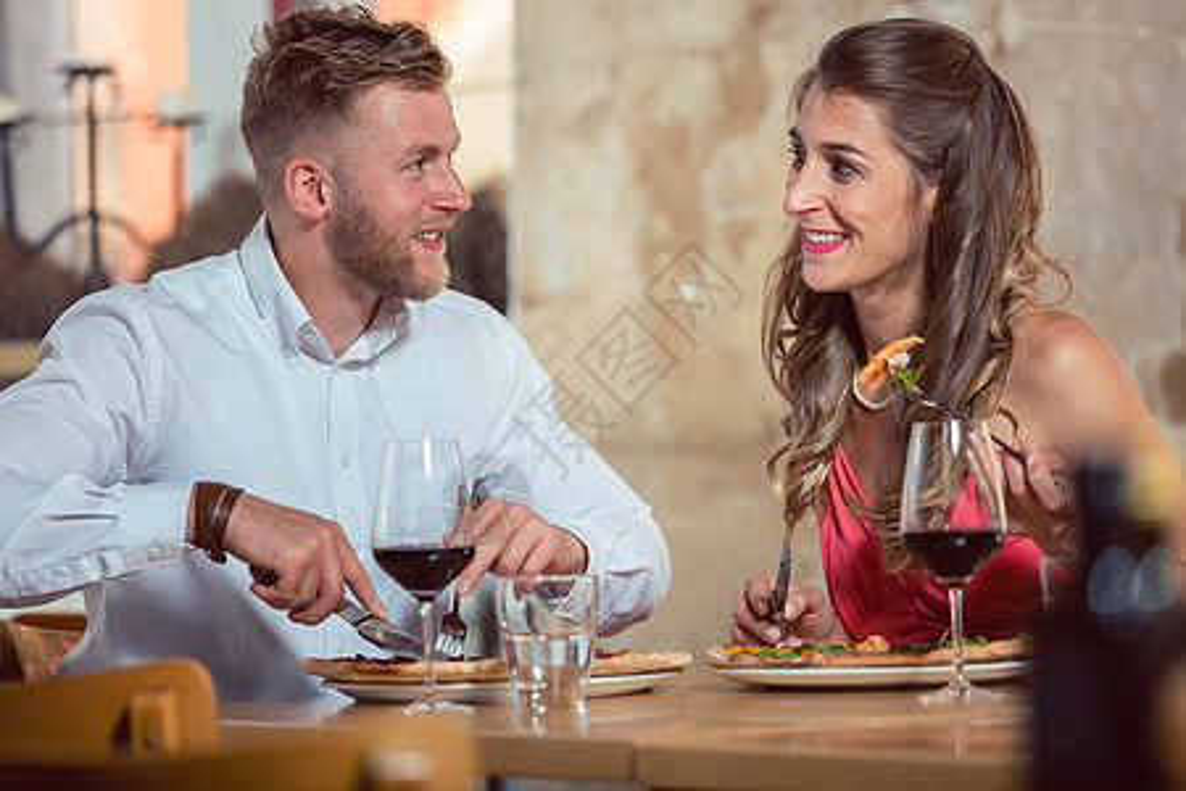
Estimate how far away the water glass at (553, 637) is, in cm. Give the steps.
Endpoints: (544, 575), (544, 715)
True size ≈ 10.8 cm
Size in pixels = 715 - 575 = 140 px
Focal length ≈ 3370 px
Distance = focal length * true size / size in pixels = 3370 * 10.8 / 140 = 260.0 cm
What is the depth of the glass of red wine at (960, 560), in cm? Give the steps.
Endpoints: (953, 418), (953, 700)
True size ≈ 21.7 cm
Size in pixels = 700 - 418 = 282 px
Distance = focal length * true size / size in pixels = 3370 * 21.7 / 282 = 259.3 cm
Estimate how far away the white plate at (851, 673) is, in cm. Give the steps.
Endpoints: (726, 679), (1026, 673)
True size ≈ 24.1 cm
Size in pixels = sqrt((1026 - 726)^2 + (679 - 673)^2) = 300 px
Distance = focal length * true size / size in pixels = 3370 * 24.1 / 300 = 270.7 cm
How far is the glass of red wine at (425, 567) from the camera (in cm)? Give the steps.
Endpoints: (423, 438), (423, 712)
True size ≈ 21.4 cm
Size in pixels = 712 - 438 = 274 px
Distance = focal length * true size / size in pixels = 3370 * 21.4 / 274 = 263.2 cm
